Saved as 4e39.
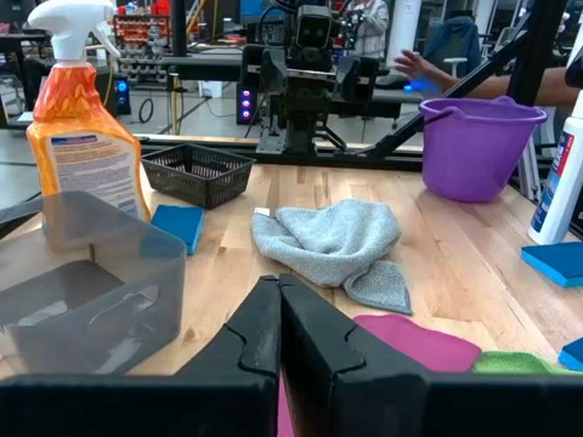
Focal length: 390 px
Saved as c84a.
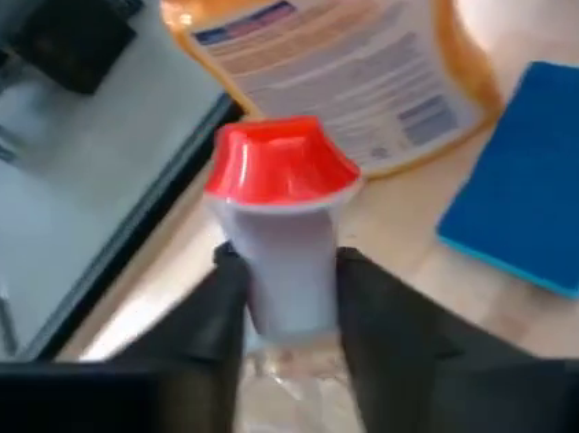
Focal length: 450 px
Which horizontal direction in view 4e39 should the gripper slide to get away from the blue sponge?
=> right
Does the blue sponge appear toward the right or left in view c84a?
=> right
